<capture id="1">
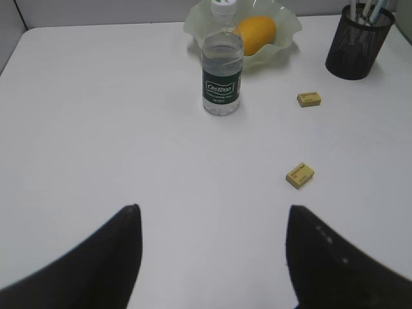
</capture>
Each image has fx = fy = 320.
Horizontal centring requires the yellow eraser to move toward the left.
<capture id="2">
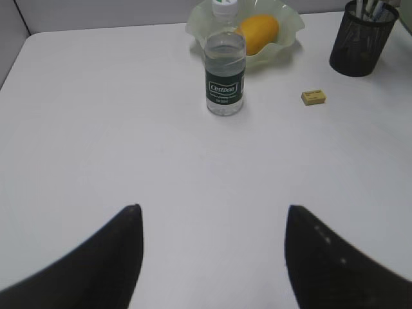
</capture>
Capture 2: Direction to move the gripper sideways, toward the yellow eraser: right.
